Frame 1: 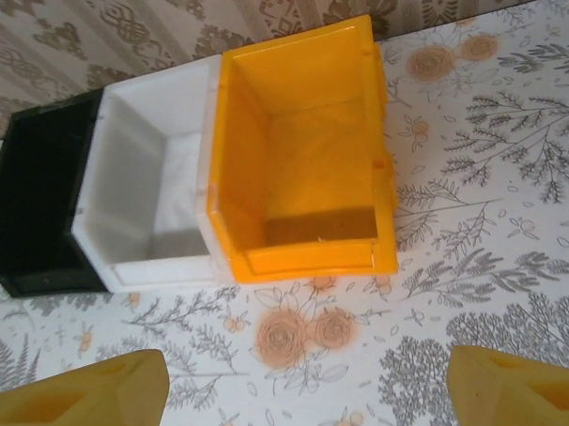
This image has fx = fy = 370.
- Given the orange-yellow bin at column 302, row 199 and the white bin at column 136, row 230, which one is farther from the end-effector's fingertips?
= white bin
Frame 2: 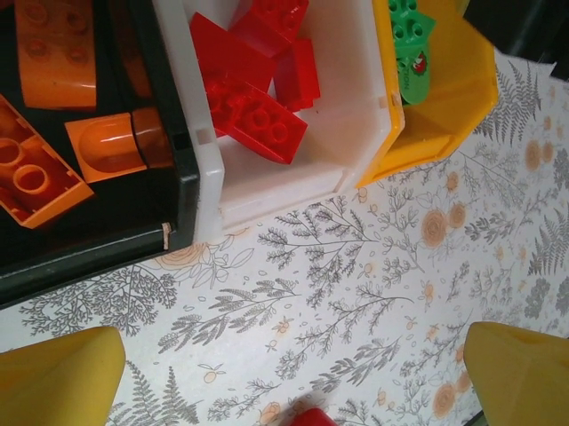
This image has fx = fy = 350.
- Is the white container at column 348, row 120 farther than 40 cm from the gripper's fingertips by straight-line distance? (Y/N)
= N
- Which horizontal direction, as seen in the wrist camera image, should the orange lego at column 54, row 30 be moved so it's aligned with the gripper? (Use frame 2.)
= right
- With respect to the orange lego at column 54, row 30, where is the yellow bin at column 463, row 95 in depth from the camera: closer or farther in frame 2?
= farther
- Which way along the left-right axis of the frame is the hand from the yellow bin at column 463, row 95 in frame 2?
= left
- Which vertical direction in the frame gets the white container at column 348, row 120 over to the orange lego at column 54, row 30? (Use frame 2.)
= up
